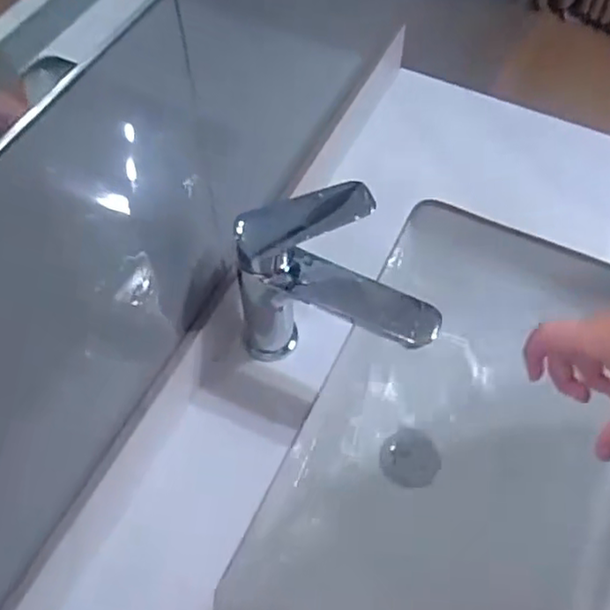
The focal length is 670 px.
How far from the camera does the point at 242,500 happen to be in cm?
54.9

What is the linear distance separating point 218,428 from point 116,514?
10.3cm

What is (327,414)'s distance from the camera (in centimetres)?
69.3

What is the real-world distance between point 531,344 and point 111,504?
14.03 inches

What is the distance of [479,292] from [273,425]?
0.29m

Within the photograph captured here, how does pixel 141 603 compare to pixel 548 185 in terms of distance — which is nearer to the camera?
pixel 141 603

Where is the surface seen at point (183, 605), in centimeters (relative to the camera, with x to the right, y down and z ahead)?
(-9.1, 22.6, 52.0)

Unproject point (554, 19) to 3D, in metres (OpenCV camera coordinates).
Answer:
(0.836, -0.956, 2.191)

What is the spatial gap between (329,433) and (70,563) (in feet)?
0.87

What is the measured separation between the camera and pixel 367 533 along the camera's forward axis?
0.65m

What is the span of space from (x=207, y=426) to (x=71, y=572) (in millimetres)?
148

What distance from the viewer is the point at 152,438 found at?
0.57 metres

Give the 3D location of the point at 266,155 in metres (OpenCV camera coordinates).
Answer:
(-0.060, -0.238, 1.062)

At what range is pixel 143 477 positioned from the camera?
565 mm

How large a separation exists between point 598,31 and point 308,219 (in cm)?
204.0

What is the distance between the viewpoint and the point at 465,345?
71.8 centimetres

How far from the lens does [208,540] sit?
54.2 centimetres

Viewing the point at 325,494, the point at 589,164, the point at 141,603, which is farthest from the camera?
the point at 589,164

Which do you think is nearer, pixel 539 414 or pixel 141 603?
pixel 141 603

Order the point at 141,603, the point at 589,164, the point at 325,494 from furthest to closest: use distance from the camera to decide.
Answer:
the point at 589,164
the point at 325,494
the point at 141,603

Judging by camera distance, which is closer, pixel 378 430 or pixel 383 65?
pixel 378 430

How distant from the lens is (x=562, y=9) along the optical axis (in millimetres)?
2221

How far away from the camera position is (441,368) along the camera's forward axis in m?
0.71
